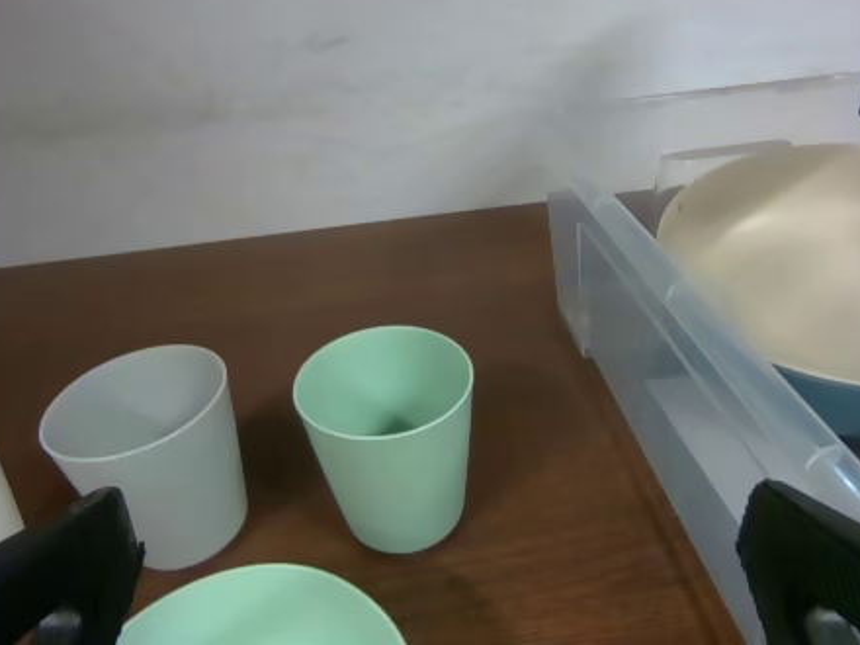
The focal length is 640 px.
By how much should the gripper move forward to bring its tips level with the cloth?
The camera can't see the cloth from here.
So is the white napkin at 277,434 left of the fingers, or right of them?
The camera can't see the white napkin from here.
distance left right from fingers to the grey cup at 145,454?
Best guess: 116 millimetres to the left.
